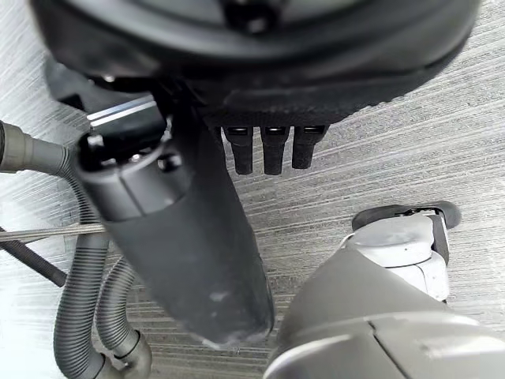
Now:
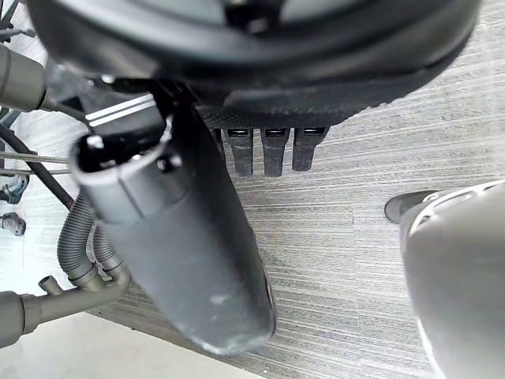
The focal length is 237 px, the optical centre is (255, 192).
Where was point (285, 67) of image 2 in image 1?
on the gripper
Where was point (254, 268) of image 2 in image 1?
on the gripper
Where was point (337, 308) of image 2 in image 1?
hidden
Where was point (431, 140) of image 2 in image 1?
[451, 131]
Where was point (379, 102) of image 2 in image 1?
on the gripper
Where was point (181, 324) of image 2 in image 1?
on the gripper
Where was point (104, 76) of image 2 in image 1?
on the gripper
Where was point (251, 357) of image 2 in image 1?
out of view
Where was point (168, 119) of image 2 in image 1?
on the gripper
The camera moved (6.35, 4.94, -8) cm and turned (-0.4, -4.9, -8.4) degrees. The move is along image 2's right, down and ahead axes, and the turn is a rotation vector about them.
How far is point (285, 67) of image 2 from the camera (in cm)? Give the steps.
Same point in image 1: it moves with the camera, so can't triangulate
Depth ≈ 4.5 cm
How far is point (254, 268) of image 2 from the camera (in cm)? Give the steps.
Same point in image 1: it moves with the camera, so can't triangulate
Depth ≈ 7.3 cm
